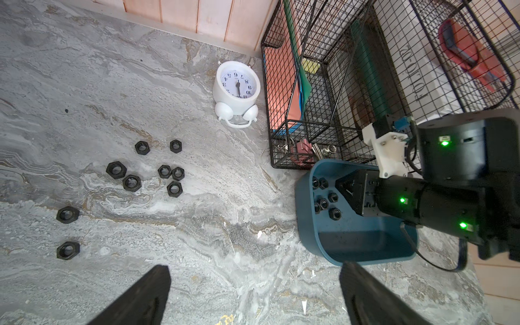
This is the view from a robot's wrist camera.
For the fingers to line up with the dark teal storage box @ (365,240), the hand should shift 227 mm to the right.
The white alarm clock lies ahead of the gripper tips, along the gripper axis, by 318 mm.
Looking through the camera, the dark teal storage box is about 373 mm away.
In the left-right direction, the white alarm clock is displaced from the claw by 34 mm to the left.
